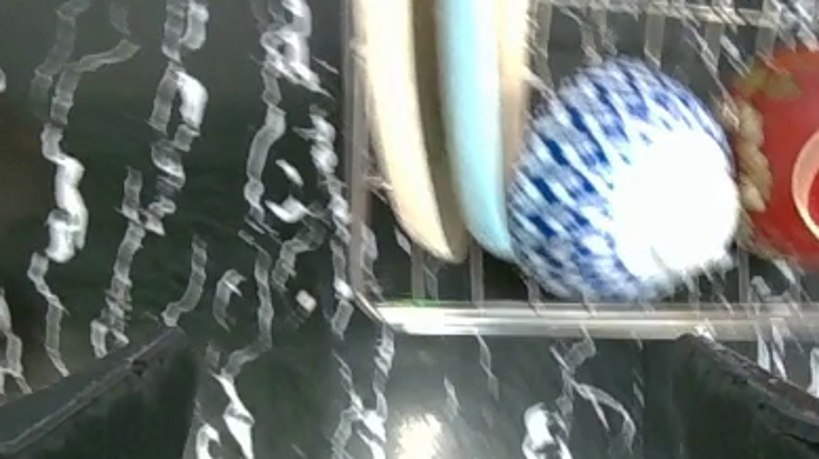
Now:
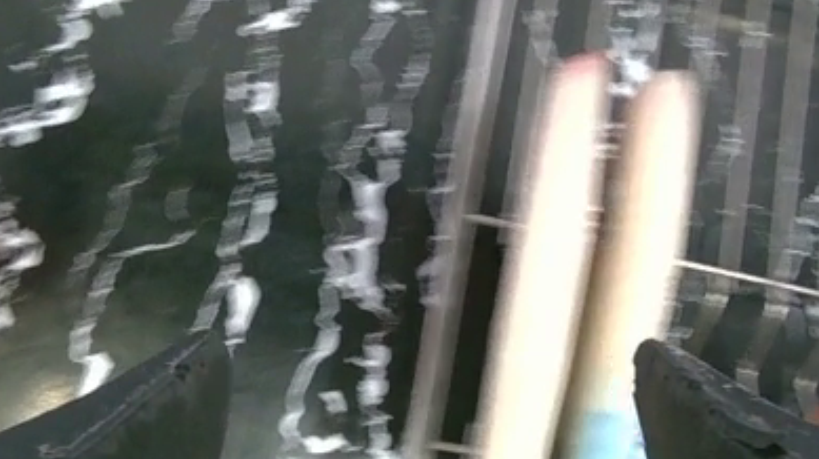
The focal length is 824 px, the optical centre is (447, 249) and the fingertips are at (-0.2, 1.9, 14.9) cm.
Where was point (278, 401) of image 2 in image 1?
[240, 177]
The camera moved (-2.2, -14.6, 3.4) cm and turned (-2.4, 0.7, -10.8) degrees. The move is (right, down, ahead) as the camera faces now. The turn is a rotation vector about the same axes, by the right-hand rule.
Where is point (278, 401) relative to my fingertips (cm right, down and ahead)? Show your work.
In image 1: (240, 177)
Lens distortion: small
Corrected for the turn = (240, 177) rotated by (2.4, -0.7, 10.8) degrees = (249, 103)
Shift in y = 103 - 401 = -298 px
Pixels from centre = 103 - 249 = -146 px
Depth = (focal length * move down - pixels from centre * move ahead) / shift = (824 * (-14.6) - (-146) * 3.4) / (-298) = (-12030.4 - (-496.4)) / (-298) = -11534 / (-298) = 38.7 cm
Right of the camera = (x - centre x) * depth / focal length = (278 - 447) * 38.7 / 824 = -7.9 cm
Down from the camera = (y - centre y) * depth / focal length = (401 - 249) * 38.7 / 824 = 7.1 cm
Offset = (right, down, depth) - fingertips = (-7.9, 7.1, 38.7) - (-0.2, 1.9, 14.9) = (-7.7, 5.2, 23.8) cm
Between the fingers? no
